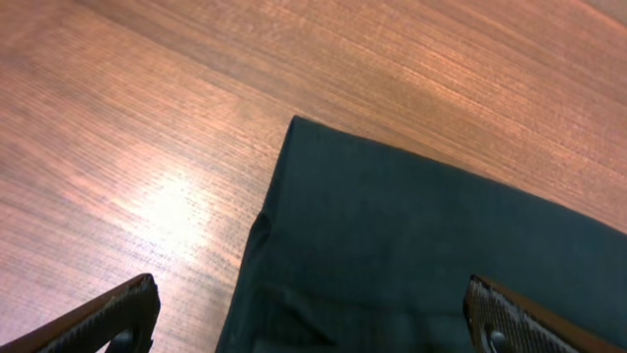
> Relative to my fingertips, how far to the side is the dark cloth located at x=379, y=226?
4.2 centimeters to the right
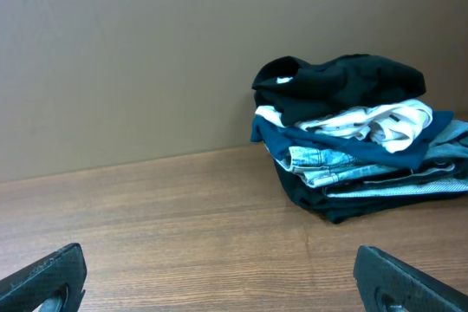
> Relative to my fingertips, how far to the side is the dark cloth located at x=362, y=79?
18.6 centimeters to the right
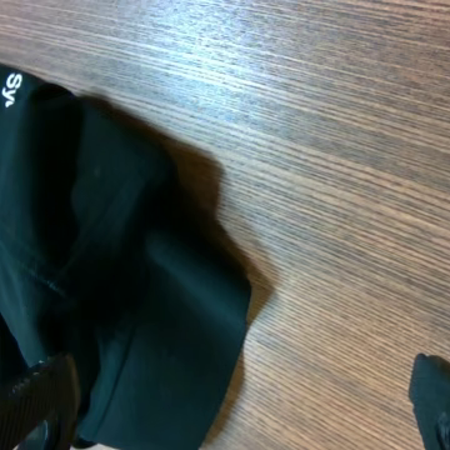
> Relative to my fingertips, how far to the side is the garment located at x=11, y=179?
12.0 centimeters to the left
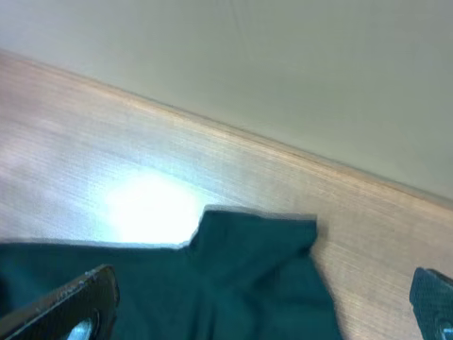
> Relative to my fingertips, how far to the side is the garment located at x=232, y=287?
4.5 centimeters to the left
